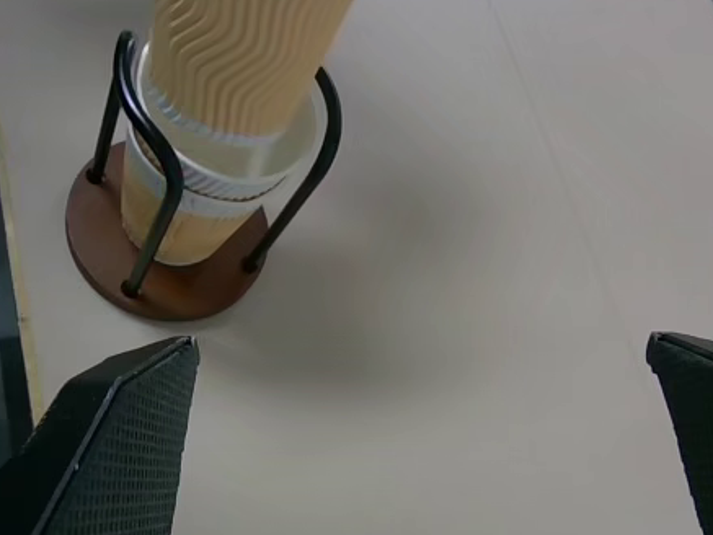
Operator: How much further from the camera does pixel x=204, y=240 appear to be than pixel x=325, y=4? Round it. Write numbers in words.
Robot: eleven centimetres
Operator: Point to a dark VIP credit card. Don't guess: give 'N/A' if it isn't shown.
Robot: N/A
